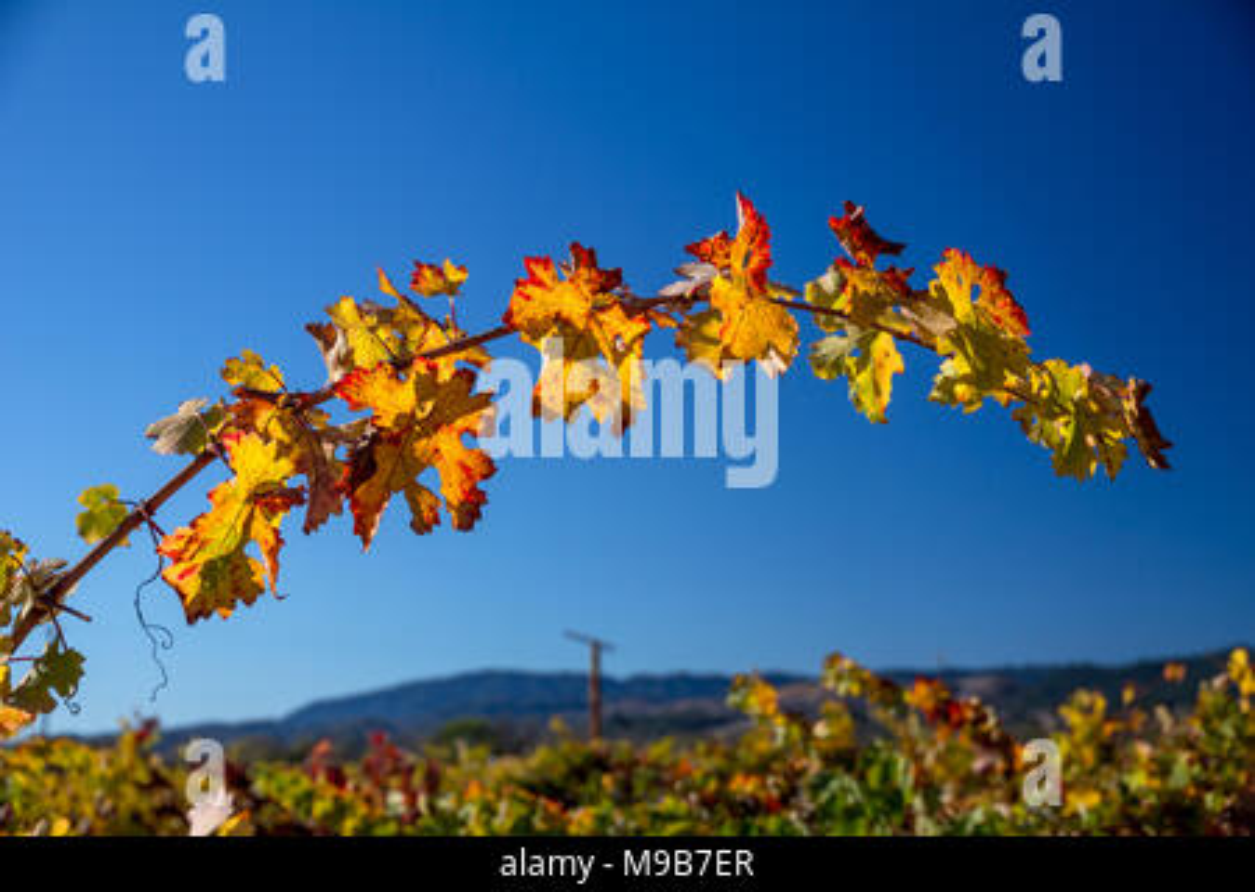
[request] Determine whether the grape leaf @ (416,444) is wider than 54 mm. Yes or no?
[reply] Yes
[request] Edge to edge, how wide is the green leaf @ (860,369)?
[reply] A gripper closing on the green leaf @ (860,369) needs an opening of about 58 mm.
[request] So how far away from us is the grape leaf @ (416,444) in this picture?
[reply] Relative to the camera, the grape leaf @ (416,444) sits at a depth of 958 mm.
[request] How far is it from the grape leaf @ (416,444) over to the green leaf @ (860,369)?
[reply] The segment joining the grape leaf @ (416,444) and the green leaf @ (860,369) has a length of 289 mm.
